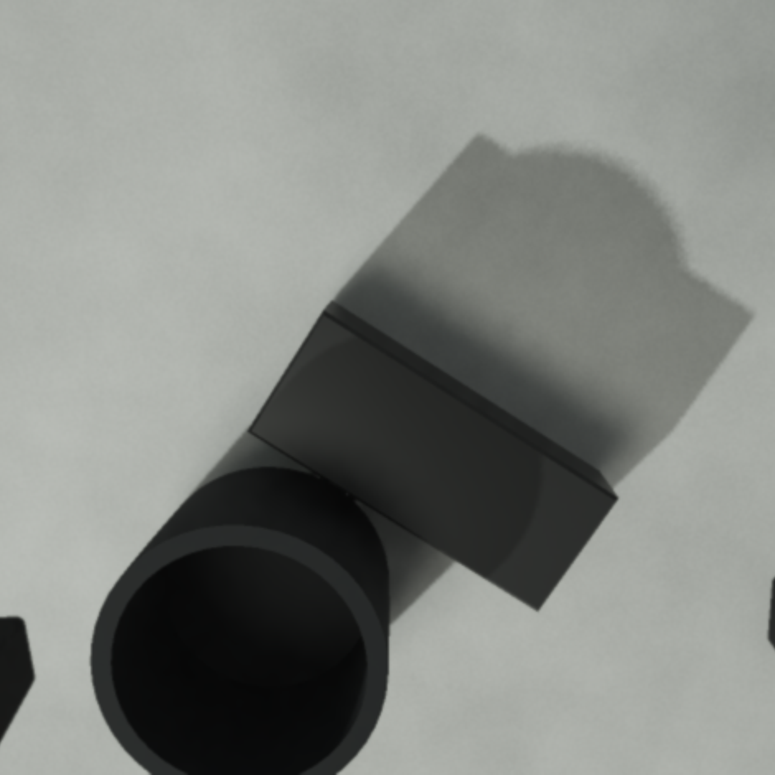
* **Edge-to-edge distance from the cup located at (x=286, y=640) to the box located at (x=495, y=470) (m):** 0.006
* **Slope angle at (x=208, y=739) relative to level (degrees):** 89
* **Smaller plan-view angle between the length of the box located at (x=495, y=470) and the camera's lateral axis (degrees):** 33
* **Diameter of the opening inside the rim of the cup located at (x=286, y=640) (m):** 0.048
